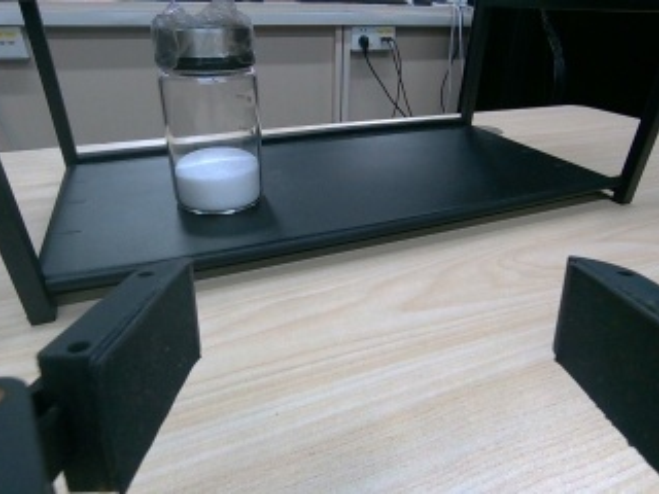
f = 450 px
Between the spot at 351,140 and the spot at 42,184, which is further from where the shot was taken?
a) the spot at 42,184
b) the spot at 351,140
Answer: b
Could you figure out which of the spot at 647,237 and the spot at 334,451 is farther away?
a) the spot at 647,237
b) the spot at 334,451
Answer: a
How far are the spot at 351,140 and the spot at 647,237 from each other?
a) 6 inches
b) 10 inches
Answer: b
Which one is closer to the lens, the spot at 487,62 or the spot at 522,472, in this image?
a) the spot at 487,62
b) the spot at 522,472
Answer: b
How far is the spot at 11,305 from where the picture was taken?
a) 28 inches
b) 9 inches
c) 15 inches
Answer: b
